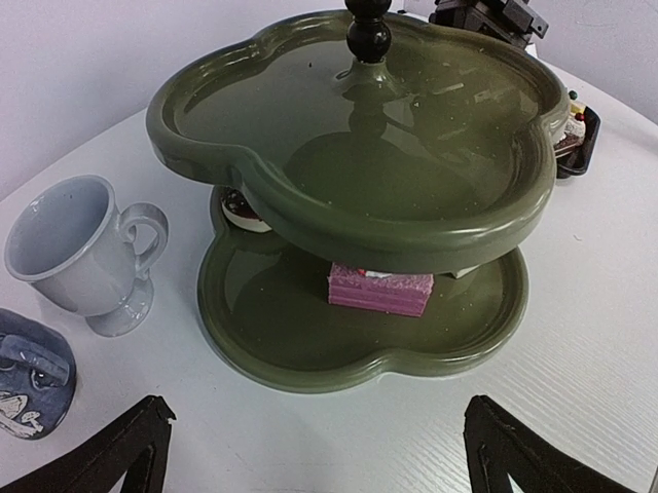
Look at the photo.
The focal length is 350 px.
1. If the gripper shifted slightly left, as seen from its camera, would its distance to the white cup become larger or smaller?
Smaller
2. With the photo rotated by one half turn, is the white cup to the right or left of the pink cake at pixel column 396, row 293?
Right
